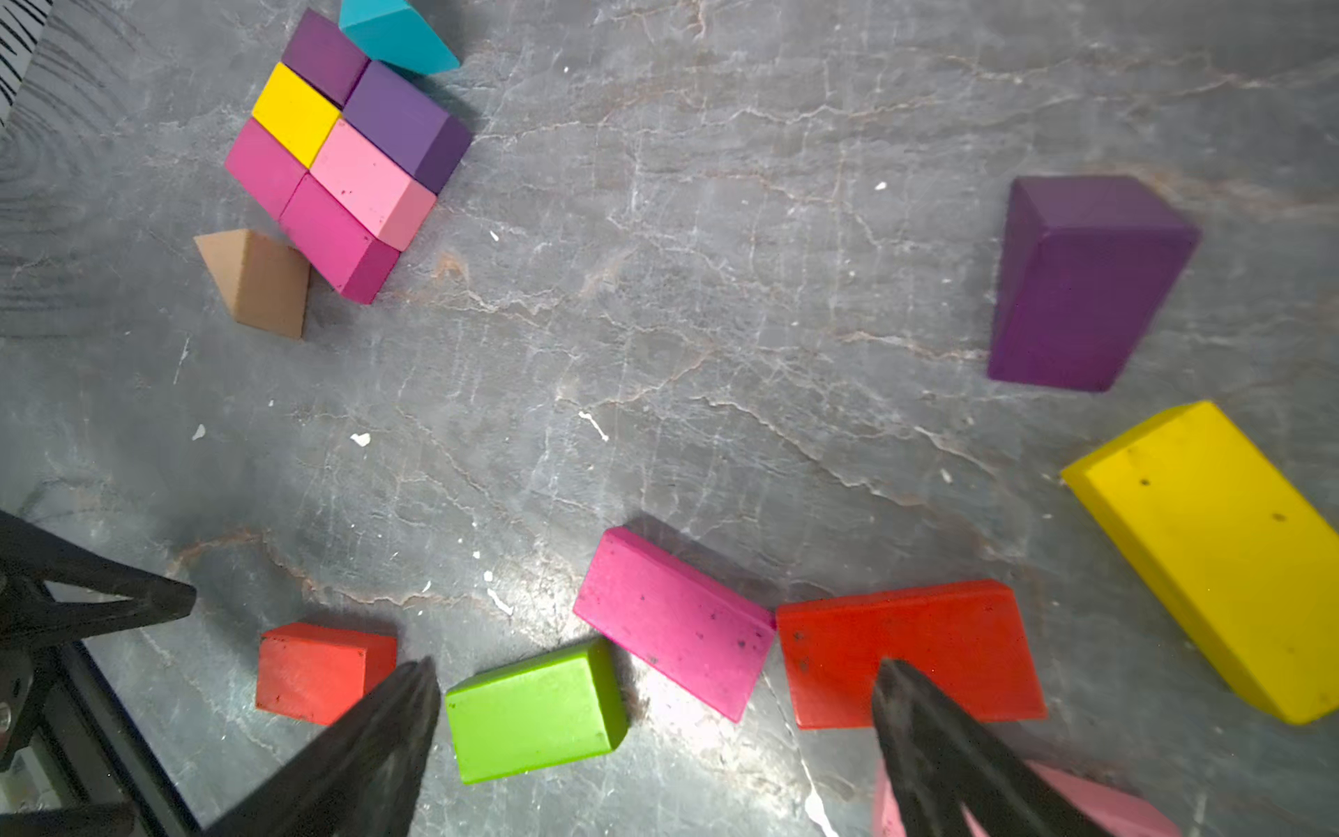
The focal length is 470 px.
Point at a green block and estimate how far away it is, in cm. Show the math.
Position in the image: (537, 713)
Edges: (451, 732), (618, 691)
Size in the image = √((618 - 451)² + (732 - 691)²) = 172 px
Actual size ≈ 6.2 cm
Depth = focal length × actual size / size in the image = 470 × 6.2 / 172 = 16.9 cm
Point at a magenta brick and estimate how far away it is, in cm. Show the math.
Position in the image: (667, 612)
Edges: (588, 572), (760, 671)
Size in the image = √((760 - 588)² + (671 - 572)²) = 198 px
Actual size ≈ 5.9 cm
Depth = focal length × actual size / size in the image = 470 × 5.9 / 198 = 14.0 cm
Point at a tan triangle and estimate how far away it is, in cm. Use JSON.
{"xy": [220, 248], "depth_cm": 21.5}
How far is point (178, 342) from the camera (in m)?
0.265
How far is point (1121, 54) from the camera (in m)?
0.135
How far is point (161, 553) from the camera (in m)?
0.249
